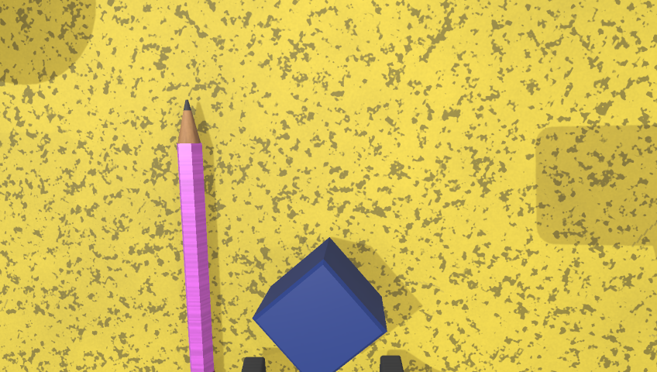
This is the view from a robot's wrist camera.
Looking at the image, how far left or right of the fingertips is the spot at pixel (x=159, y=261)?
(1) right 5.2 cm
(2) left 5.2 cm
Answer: 2
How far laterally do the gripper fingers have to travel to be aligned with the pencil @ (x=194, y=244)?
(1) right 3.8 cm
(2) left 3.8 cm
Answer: 2
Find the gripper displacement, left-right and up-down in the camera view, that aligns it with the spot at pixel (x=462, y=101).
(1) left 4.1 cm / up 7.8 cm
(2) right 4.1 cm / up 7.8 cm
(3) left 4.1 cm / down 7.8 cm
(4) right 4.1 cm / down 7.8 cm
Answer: 2
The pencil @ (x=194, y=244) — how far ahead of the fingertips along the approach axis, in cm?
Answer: 1.0 cm
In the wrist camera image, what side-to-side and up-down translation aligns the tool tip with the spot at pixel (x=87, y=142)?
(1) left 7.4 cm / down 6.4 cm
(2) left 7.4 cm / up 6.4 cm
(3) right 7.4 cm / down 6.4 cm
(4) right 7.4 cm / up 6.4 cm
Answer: 2
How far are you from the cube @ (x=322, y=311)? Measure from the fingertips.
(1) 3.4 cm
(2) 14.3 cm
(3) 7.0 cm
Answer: 1
